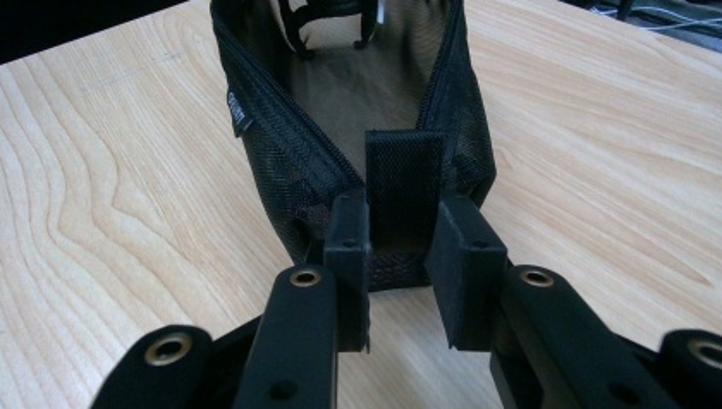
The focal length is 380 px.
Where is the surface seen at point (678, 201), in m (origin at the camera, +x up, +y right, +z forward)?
(0.001, 0.151, 0.176)

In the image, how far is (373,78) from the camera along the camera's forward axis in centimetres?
24.1

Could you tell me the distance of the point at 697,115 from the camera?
0.21 metres

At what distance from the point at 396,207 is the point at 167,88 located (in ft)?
0.73

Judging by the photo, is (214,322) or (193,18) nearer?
(214,322)

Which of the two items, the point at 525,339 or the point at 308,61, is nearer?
the point at 525,339

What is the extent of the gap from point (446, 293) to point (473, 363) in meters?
0.07

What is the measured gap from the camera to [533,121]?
0.22 metres

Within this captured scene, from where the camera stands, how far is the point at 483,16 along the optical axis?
0.981 feet

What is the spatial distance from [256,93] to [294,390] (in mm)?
87

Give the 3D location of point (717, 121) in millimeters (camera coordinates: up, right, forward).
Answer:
(47, 202, 210)

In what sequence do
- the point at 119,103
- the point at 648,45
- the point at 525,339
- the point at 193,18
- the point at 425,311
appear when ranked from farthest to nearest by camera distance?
the point at 193,18, the point at 648,45, the point at 119,103, the point at 425,311, the point at 525,339

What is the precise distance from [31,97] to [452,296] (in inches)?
12.24

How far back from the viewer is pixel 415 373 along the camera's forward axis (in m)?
0.13

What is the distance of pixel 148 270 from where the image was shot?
0.535 ft

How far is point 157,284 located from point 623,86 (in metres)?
0.28

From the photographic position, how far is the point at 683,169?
188 mm

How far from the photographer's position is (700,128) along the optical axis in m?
0.21

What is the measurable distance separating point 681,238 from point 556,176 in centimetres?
5.7

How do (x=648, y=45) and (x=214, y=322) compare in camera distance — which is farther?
(x=648, y=45)

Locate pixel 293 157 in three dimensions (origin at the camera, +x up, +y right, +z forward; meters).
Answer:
(0.013, -0.019, 0.104)

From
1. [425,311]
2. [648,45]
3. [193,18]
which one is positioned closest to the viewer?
[425,311]

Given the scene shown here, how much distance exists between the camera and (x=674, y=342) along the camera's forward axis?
0.06m
